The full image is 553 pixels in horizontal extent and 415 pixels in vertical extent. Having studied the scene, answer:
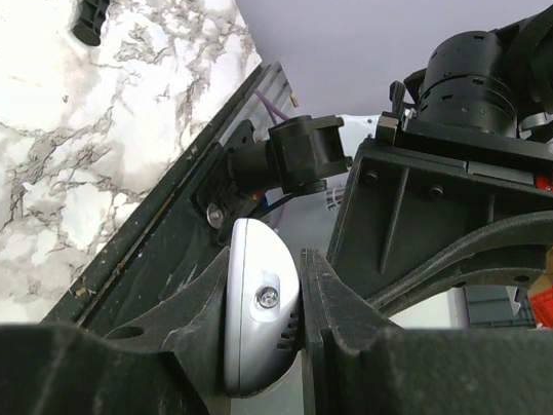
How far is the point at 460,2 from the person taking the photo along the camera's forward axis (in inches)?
23.65

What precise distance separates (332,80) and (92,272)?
0.552m

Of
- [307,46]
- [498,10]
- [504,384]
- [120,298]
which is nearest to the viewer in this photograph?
[504,384]

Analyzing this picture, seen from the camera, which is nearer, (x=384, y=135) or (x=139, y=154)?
(x=384, y=135)

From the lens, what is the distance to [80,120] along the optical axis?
336 mm

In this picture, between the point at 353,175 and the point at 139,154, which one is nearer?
the point at 353,175

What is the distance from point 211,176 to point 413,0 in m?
0.429

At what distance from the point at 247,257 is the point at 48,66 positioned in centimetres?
30.3

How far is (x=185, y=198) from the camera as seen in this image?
0.436 m

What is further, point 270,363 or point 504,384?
point 270,363

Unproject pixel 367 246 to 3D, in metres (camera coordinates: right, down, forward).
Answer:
(0.039, 0.016, 0.171)

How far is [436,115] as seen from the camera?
8.12 inches

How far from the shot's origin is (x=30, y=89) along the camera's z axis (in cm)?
30.2

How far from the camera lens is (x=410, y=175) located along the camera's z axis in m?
0.175

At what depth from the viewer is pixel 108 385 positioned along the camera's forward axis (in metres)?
0.047

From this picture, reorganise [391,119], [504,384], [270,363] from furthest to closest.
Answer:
1. [391,119]
2. [270,363]
3. [504,384]

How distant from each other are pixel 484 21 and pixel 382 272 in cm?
61.6

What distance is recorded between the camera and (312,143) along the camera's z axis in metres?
0.441

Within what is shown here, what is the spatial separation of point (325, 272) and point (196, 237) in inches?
13.26

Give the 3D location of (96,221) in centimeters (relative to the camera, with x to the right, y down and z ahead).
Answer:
(-14.6, 1.1, 33.1)

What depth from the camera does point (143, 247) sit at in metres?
0.372

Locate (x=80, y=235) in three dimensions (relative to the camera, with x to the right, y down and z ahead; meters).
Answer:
(-0.152, 0.022, 0.315)

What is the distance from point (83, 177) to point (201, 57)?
0.264 meters
